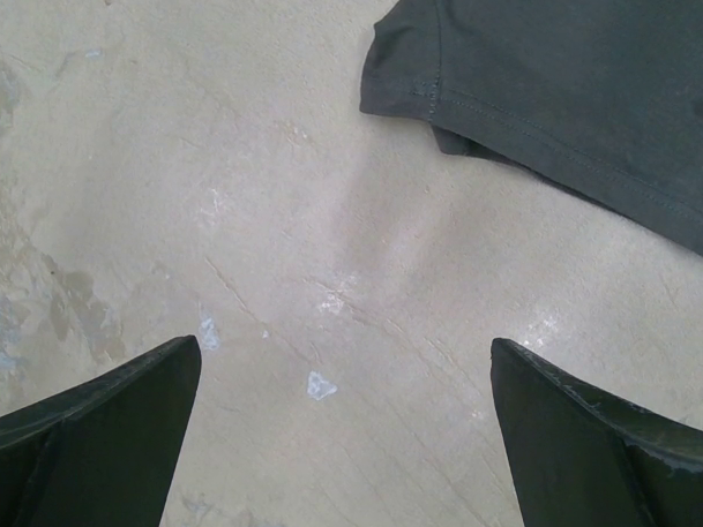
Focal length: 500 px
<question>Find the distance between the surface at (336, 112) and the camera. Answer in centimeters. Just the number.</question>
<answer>24.6</answer>
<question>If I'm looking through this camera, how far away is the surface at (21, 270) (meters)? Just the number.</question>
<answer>0.303</answer>
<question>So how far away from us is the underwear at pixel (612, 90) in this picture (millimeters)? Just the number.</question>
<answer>217</answer>
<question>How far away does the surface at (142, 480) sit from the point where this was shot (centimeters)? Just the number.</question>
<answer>11.0</answer>
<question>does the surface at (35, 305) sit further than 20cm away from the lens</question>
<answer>Yep</answer>
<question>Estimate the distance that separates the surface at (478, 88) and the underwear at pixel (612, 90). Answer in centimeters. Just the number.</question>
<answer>6.1</answer>
